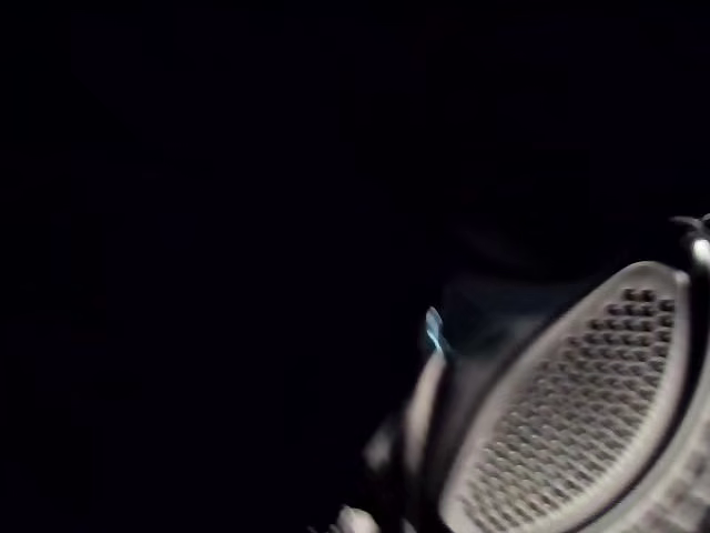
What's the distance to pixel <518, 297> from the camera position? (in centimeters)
The depth is 7.1 centimeters.
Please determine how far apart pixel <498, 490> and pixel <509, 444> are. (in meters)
About 0.008 meters, straight-line.
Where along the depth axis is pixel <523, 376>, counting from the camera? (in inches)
Depth: 2.5 inches.
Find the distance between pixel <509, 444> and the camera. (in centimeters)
Maybe 6.2 centimeters.
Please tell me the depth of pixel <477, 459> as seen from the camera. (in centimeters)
Looks like 6.3 centimeters.
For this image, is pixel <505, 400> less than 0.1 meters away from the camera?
Yes.
